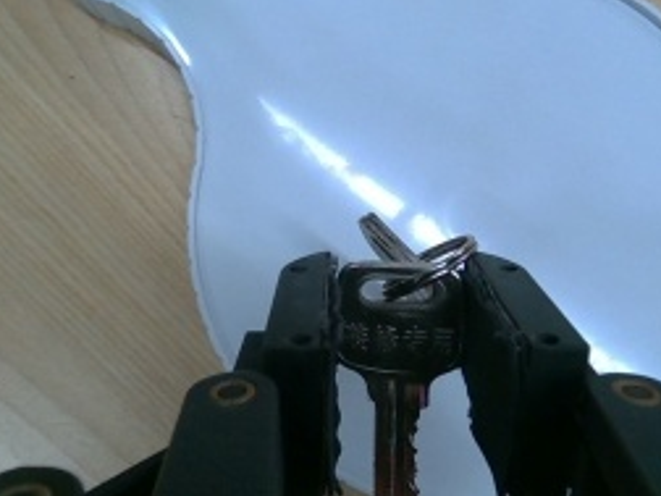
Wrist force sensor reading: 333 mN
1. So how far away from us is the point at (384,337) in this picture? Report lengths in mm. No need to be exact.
~86 millimetres
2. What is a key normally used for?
It is normally used for opening and closing a lock.
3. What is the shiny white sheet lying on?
The white sheet is lying on a light wood-grain surface.
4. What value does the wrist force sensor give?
333 mN
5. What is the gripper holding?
A metal key
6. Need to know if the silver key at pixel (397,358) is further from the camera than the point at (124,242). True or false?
false
